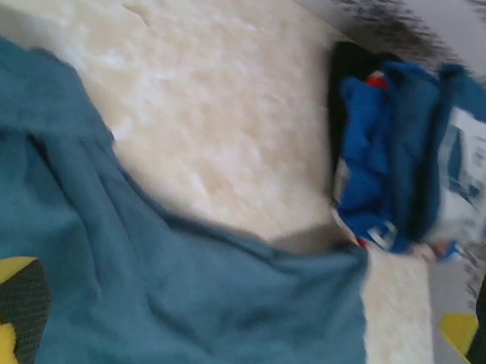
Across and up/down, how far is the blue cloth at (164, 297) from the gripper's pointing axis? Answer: Move 7.3 cm left and 18.7 cm down.
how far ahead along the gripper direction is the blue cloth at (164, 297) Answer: 16.5 cm in the pointing direction.
